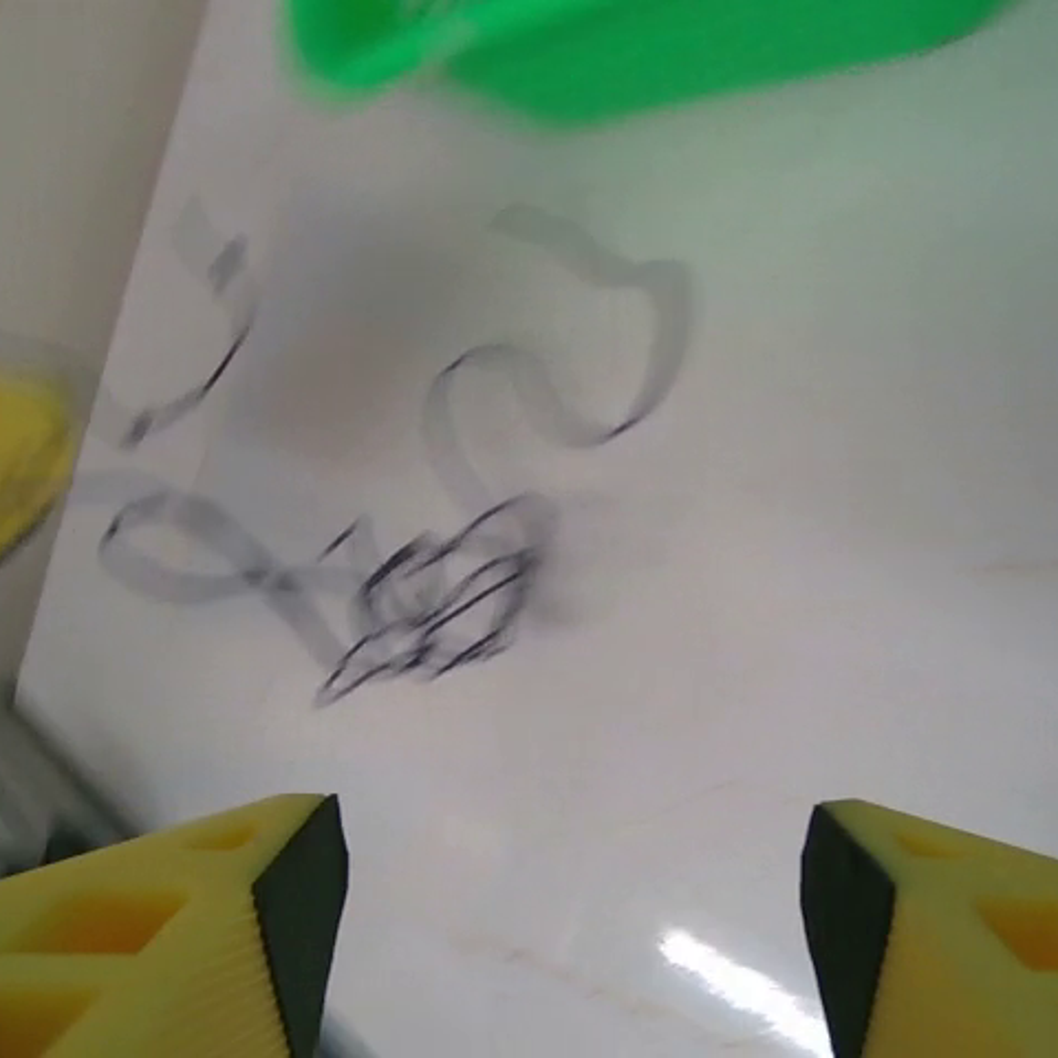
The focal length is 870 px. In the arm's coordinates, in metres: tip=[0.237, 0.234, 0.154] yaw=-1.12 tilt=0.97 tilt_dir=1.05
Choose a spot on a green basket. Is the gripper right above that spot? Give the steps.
Green basket: at (563, 60)
Where the gripper would land: (963, 809)
Offset right in the picture ≈ -0.073 m
Offset up in the picture ≈ 0.213 m
Picture right, in the arm's axes = (cos(yaw), sin(yaw)) = (cos(-1.12), sin(-1.12)) = (0.436, -0.900)
Picture up, in the arm's axes = (-sin(yaw), cos(yaw)) = (0.900, 0.436)
Move = offset right × picture right + offset up × picture up = -0.073 × (0.436, -0.900) + 0.213 × (0.900, 0.436) = (0.160, 0.159) m
Target = tip + move = (0.237, 0.234) + (0.160, 0.159) = (0.397, 0.393) m
Distance to move = √(0.160² + 0.159²) = 0.226 m
Lined up (within 0.02 m)? 0.226 ≥ 0.02, so no
